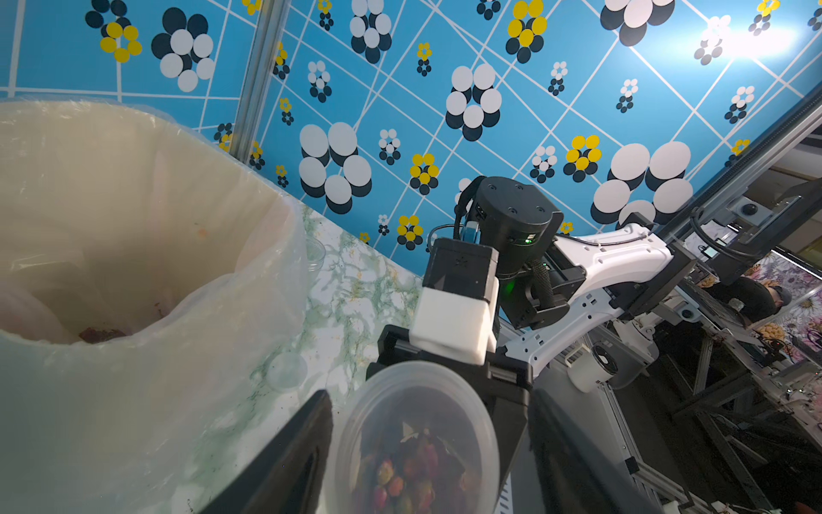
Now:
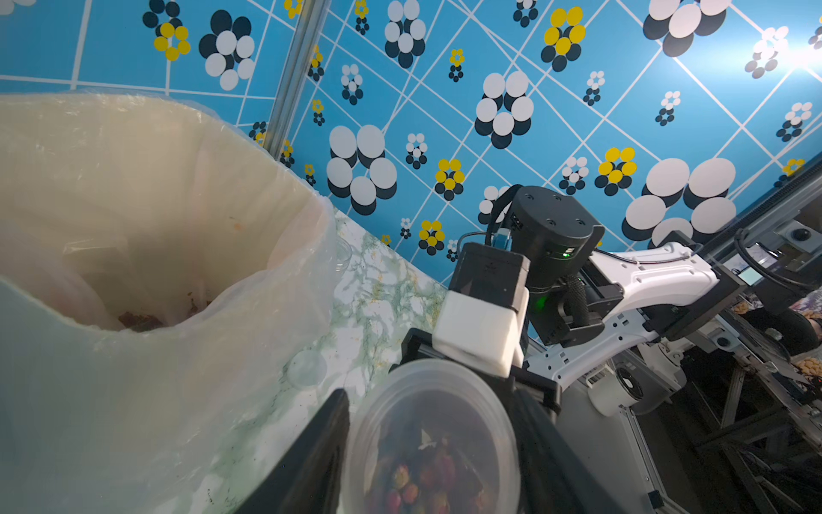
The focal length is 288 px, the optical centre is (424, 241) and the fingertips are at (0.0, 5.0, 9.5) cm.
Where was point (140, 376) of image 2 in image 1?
[98, 387]
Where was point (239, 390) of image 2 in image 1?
[208, 395]
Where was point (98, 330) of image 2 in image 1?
[48, 345]
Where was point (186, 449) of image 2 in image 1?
[155, 457]
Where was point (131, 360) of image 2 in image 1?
[87, 373]
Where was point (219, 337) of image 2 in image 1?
[182, 343]
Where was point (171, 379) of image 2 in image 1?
[132, 389]
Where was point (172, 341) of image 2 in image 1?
[131, 350]
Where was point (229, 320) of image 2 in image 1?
[192, 325]
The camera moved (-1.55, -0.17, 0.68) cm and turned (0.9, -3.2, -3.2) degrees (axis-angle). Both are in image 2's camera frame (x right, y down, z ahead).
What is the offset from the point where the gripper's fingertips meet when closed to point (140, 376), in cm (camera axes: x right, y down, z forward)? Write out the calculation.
In image 1: (98, 387)
Lens distortion: small, but non-square pixels can throw off triangulation
Estimated depth ≈ 14.8 cm
Right of the camera ≈ -14.7 cm
Down from the camera ≈ 6.5 cm
Offset = (right, down, depth) − fingertips = (-14.7, 6.5, 14.8) − (0.0, 5.0, 9.5) = (-14.7, 1.5, 5.3) cm
Between the fingers? no
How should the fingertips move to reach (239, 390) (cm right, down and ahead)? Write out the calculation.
In image 1: (208, 395)
Lens distortion: small
Without the rotation = (208, 395) rotated by (-0.9, 3.2, 3.2) degrees = (223, 383)
Shift in x = 223 − 239 = -16 px
Pixels from centre = 223 − 424 = -201 px
Depth = (focal length × move right − pixels from centre × move ahead) ÷ shift = (288 × (-1.55) − (-201) × 0.68) ÷ (-16) = (-446.4 − (-136.68)) ÷ (-16) = -309.72 ÷ (-16) = 19.4 cm
Right of the camera ≈ -12.6 cm
Down from the camera ≈ 9.4 cm
Offset = (right, down, depth) − fingertips = (-12.6, 9.4, 19.4) − (0.0, 5.0, 9.5) = (-12.6, 4.4, 9.9) cm
Between the fingers? no
